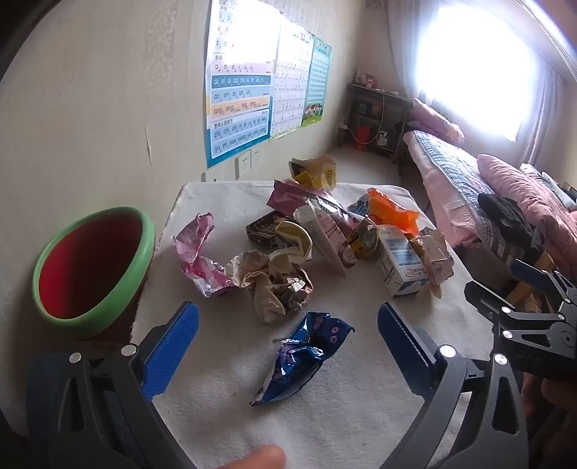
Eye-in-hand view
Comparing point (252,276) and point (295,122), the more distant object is point (295,122).
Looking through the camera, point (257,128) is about 78.0 cm away.
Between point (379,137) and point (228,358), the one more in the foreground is point (228,358).
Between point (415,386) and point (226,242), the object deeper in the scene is point (226,242).
